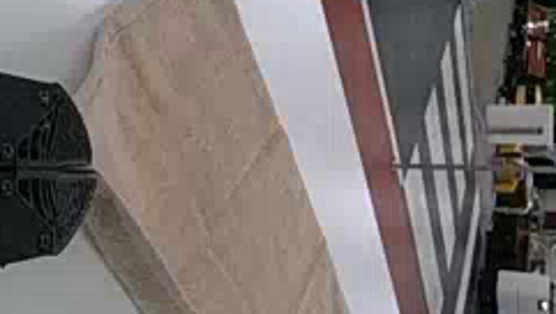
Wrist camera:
From the lens, the surface at x=411, y=176 is about 441 cm away.
Relative to the camera, the surface at x=291, y=273 sits at a depth of 54 cm.
The distance between the lens and the surface at x=298, y=181 is 55 cm.
Comparing the surface at x=356, y=86 with the surface at x=384, y=273, the object at greater depth is the surface at x=356, y=86.
